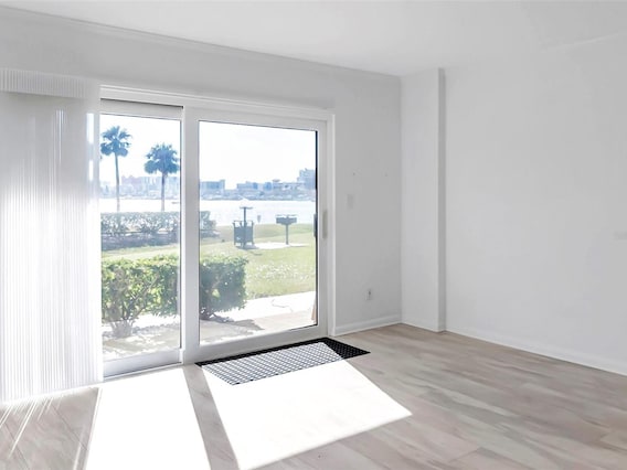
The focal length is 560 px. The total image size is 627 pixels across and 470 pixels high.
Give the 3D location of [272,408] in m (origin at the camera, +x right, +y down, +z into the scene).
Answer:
(-0.26, 1.10, 3.52)

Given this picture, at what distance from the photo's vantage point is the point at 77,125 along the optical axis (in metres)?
3.75

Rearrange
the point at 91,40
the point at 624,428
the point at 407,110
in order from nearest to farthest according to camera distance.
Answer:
1. the point at 624,428
2. the point at 91,40
3. the point at 407,110

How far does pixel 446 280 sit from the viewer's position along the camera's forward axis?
5.50 metres

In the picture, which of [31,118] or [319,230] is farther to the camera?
[319,230]

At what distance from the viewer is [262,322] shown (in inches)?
194

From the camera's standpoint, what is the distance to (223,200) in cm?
465

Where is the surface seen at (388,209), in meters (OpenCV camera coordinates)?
(0.76, -0.27, 5.72)

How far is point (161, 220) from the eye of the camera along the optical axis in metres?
4.32

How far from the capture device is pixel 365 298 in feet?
18.2

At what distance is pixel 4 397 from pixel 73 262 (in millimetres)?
957

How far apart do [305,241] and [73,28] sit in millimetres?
2588

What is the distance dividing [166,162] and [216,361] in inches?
64.5

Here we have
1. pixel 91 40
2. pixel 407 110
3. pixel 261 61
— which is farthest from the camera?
pixel 407 110

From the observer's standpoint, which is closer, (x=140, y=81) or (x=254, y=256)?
(x=140, y=81)

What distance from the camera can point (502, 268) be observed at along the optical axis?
502cm

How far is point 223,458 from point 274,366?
1.54m

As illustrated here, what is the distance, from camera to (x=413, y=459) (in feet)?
9.24

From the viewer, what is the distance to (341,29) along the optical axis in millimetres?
4053

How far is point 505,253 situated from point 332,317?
5.51ft

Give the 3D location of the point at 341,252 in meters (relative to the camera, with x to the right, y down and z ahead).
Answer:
(0.27, 0.16, 5.36)

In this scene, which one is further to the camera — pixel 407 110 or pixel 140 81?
pixel 407 110

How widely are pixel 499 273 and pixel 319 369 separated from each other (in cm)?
191
